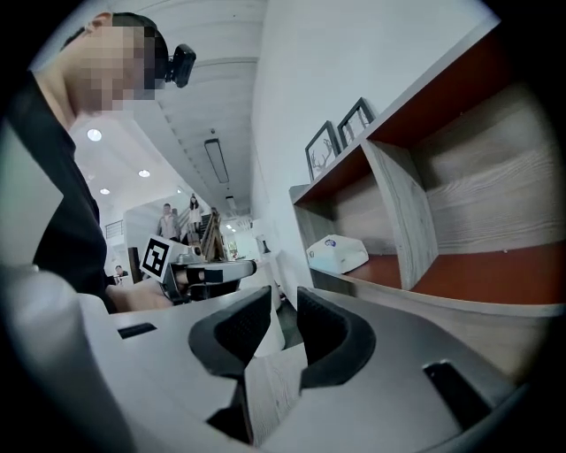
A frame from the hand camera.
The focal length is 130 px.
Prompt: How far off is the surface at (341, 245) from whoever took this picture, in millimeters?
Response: That's 274 mm.

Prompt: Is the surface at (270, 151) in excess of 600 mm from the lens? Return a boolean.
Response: True

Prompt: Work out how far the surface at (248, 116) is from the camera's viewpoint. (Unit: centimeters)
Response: It's about 152.1 cm away.

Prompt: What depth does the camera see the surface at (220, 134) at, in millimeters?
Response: That's 1680 mm.

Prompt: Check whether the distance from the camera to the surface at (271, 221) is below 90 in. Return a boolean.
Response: True

